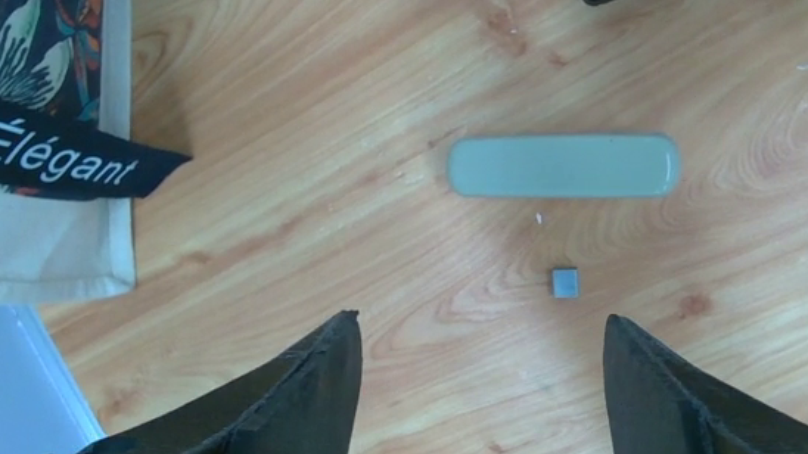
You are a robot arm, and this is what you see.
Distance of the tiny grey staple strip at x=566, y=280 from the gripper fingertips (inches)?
Estimated at 7.1 inches.
